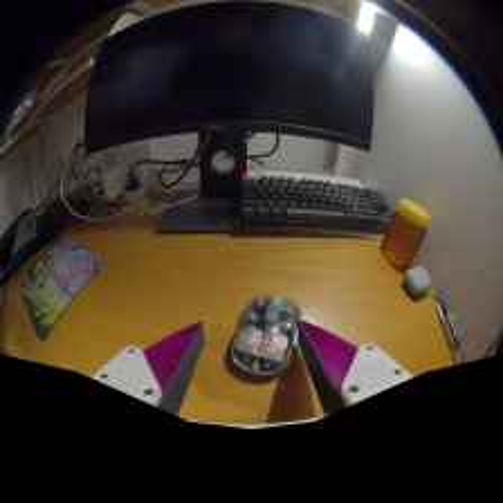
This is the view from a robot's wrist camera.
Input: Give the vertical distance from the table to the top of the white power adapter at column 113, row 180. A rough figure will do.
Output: 104 millimeters
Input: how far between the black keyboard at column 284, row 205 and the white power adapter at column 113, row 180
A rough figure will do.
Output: 437 millimeters
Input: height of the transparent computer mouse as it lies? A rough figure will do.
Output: 56 millimeters
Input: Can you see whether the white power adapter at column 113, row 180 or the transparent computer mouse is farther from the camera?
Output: the white power adapter
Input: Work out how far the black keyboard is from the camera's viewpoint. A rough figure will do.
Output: 340 millimeters
